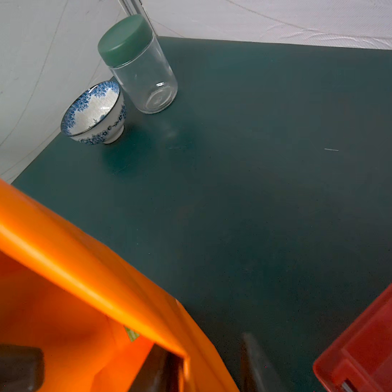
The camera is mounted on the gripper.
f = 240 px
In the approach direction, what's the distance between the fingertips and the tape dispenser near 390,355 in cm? roughly 1.6 centimeters
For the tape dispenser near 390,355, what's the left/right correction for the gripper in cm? right 9.6 centimeters
